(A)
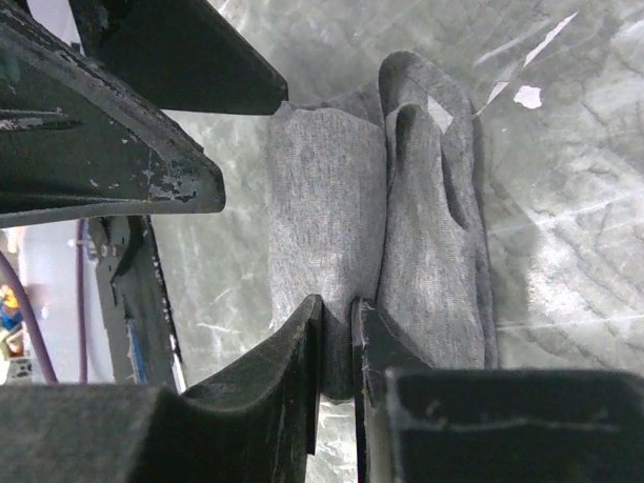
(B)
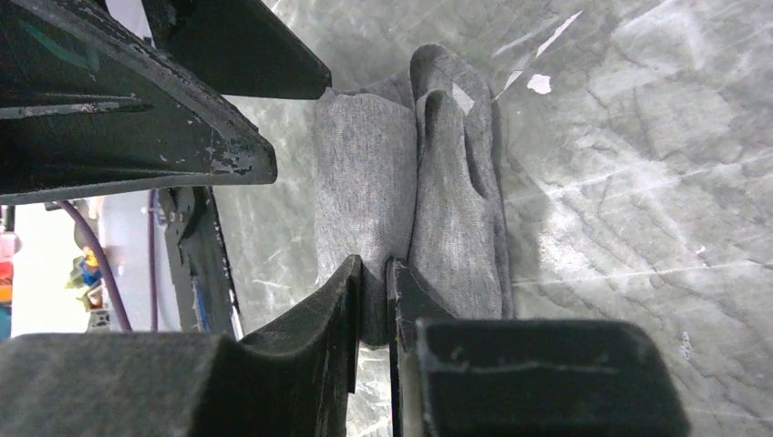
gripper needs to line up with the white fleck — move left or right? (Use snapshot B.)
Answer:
right
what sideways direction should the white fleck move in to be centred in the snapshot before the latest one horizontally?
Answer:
left
